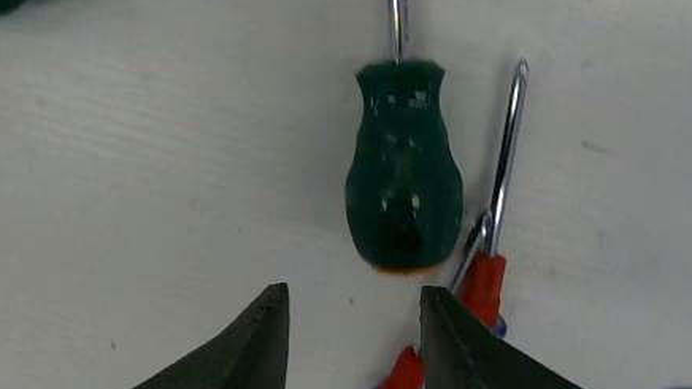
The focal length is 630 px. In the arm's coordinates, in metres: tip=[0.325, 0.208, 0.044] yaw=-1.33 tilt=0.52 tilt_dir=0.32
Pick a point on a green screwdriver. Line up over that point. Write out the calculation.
Green screwdriver: at (403, 183)
Going straight down, the gripper lands at: (357, 251)
Error right in the image ≈ 0.013 m
Error up in the image ≈ 0.020 m
Image right, in the arm's axes = (cos(yaw), sin(yaw)) = (cos(-1.33), sin(-1.33)) = (0.238, -0.971)
Image up, in the arm's axes = (-sin(yaw), cos(yaw)) = (0.971, 0.238)
Move = error right × image right + error up × image up = 0.013 × (0.238, -0.971) + 0.020 × (0.971, 0.238) = (0.023, -0.008) m
Target = tip + move = (0.325, 0.208) + (0.023, -0.008) = (0.348, 0.200) m
Length of the move = √(0.023² + (-0.008)²) = 0.024 m
Lined up to begin with (within 0.02 m)? 0.024 ≥ 0.02, so no
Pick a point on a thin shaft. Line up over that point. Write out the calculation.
Thin shaft: at (519, 78)
Going straight down, the gripper lands at: (357, 251)
Error right in the image ≈ 0.047 m
Error up in the image ≈ 0.045 m
Image right, in the arm's axes = (cos(yaw), sin(yaw)) = (cos(-1.33), sin(-1.33)) = (0.238, -0.971)
Image up, in the arm's axes = (-sin(yaw), cos(yaw)) = (0.971, 0.238)
Move = error right × image right + error up × image up = 0.047 × (0.238, -0.971) + 0.045 × (0.971, 0.238) = (0.055, -0.035) m
Target = tip + move = (0.325, 0.208) + (0.055, -0.035) = (0.380, 0.173) m
Length of the move = √(0.055² + (-0.035)²) = 0.065 m
Lined up to begin with (within 0.02 m)? 0.065 ≥ 0.02, so no
